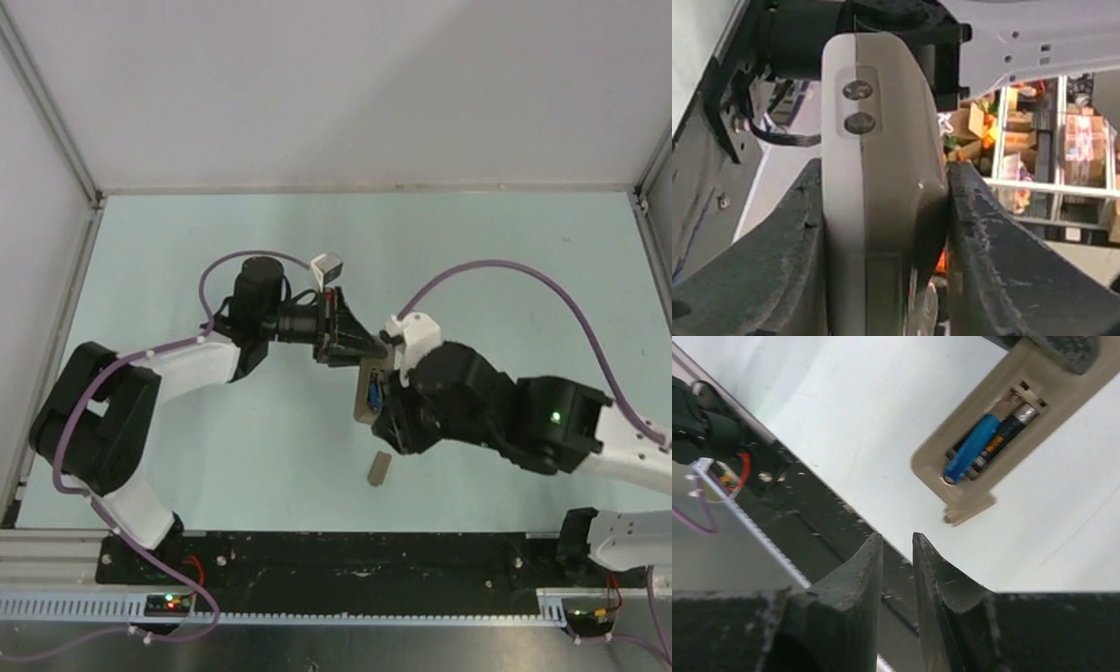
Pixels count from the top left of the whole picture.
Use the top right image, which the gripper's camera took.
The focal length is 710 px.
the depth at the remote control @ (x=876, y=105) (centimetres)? 12.2 centimetres
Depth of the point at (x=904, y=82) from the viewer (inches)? 5.0 inches
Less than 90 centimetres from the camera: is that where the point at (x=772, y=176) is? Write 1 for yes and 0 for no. 1
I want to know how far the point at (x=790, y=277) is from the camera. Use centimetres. 8.7 centimetres
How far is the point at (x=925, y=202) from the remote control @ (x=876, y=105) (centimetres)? 1.9 centimetres
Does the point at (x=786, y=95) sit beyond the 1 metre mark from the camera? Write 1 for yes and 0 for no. 0
